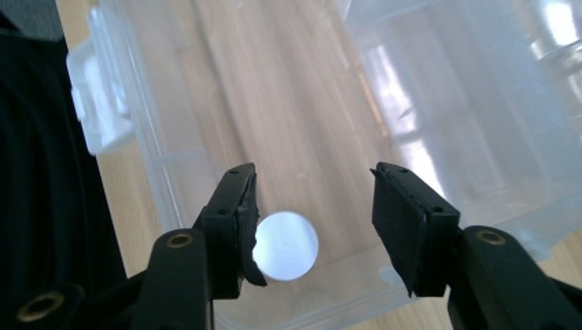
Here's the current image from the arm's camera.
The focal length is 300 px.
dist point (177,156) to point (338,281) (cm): 16.2
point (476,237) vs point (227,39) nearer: point (476,237)
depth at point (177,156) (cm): 24.5
